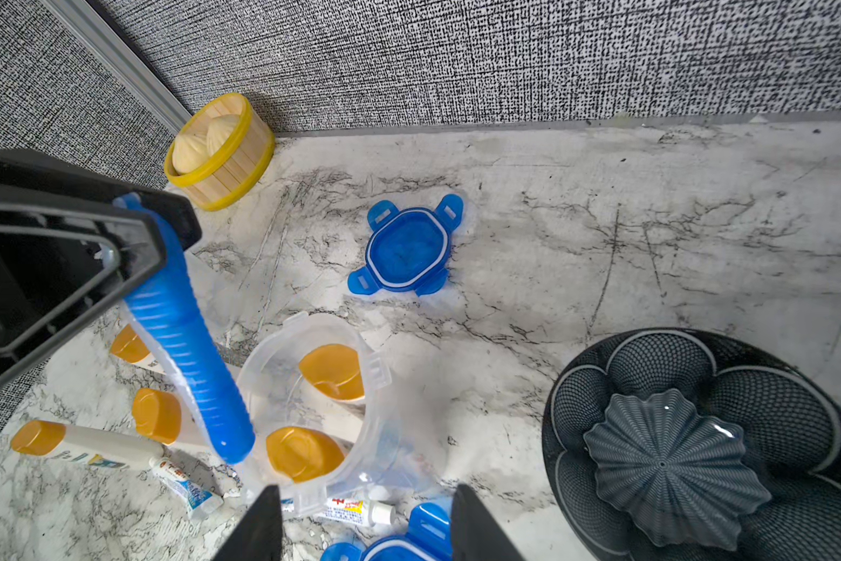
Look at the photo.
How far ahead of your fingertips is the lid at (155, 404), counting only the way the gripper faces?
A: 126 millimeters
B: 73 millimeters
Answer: A: 126 millimeters
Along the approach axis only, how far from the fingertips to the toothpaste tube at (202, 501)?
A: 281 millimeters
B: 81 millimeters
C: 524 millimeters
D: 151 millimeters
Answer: D: 151 millimeters
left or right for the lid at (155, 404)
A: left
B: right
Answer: A: left
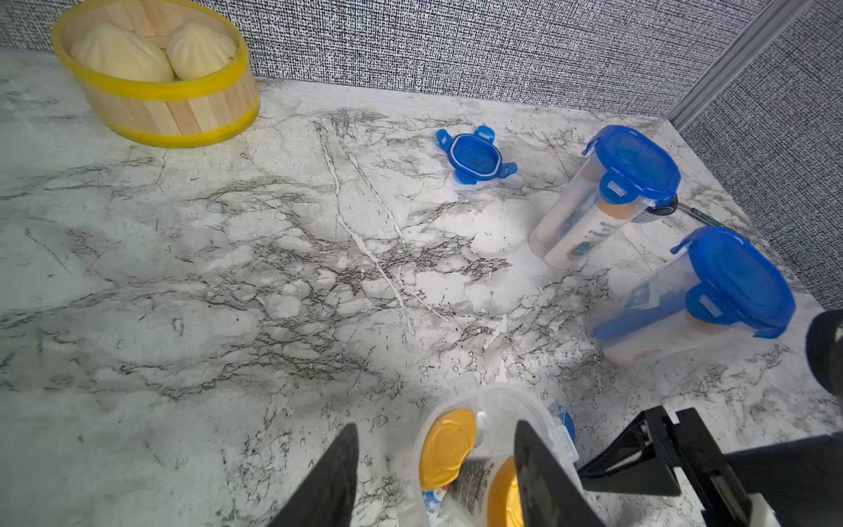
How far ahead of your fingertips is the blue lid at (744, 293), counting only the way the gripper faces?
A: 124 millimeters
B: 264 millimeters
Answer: A: 124 millimeters
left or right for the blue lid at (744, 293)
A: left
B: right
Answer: B: right
